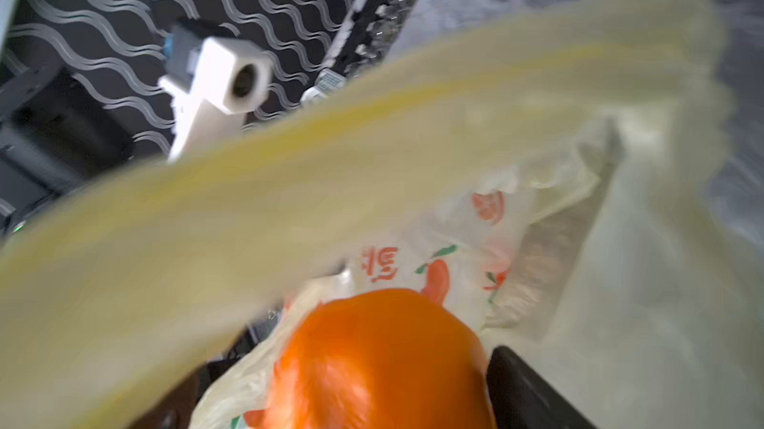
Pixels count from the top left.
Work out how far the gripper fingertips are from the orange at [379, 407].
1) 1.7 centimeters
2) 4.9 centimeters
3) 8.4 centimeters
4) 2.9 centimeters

1

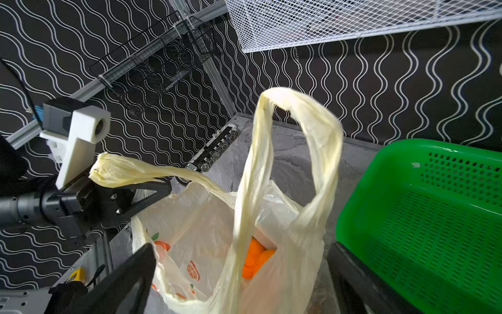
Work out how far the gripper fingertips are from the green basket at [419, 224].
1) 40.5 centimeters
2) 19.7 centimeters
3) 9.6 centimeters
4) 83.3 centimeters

1

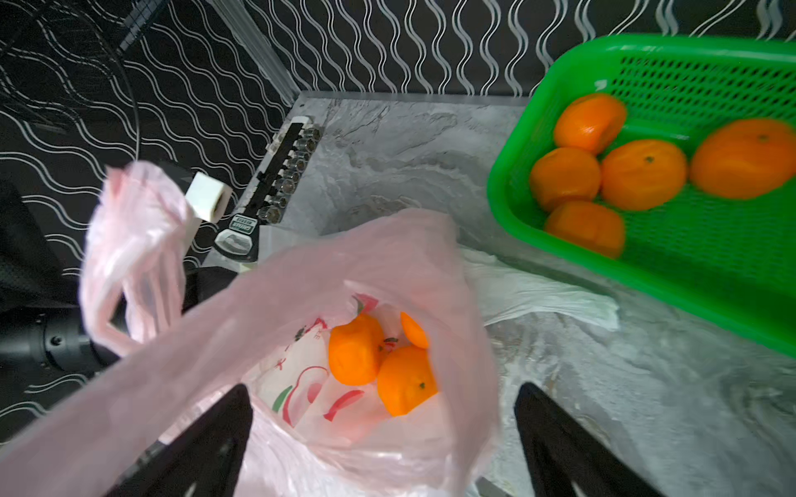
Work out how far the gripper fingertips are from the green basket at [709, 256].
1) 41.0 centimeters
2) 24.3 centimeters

1

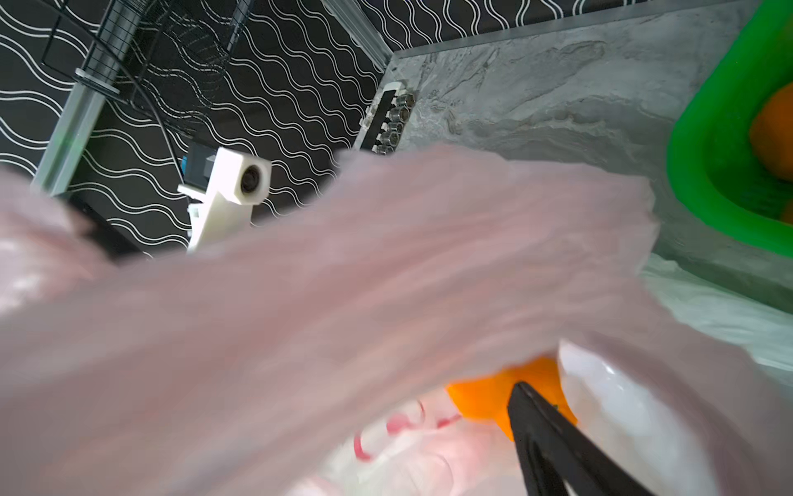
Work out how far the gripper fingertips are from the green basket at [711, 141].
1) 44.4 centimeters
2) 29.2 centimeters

2

